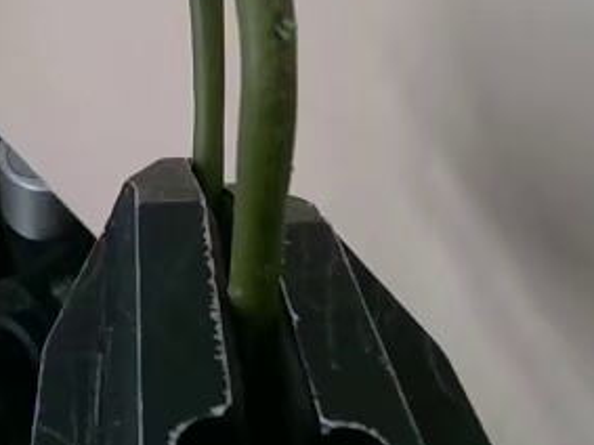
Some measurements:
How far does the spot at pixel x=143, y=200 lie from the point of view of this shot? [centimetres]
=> That's 7.6 cm.
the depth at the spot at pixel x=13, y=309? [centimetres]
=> 34.8 cm, roughly.
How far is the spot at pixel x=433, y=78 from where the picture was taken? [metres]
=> Somewhere near 0.134 m.
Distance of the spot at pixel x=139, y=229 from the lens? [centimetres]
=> It's about 7.1 cm away.
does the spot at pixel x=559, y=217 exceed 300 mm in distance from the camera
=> No.
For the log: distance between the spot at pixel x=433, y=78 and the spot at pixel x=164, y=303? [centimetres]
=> ~8.1 cm
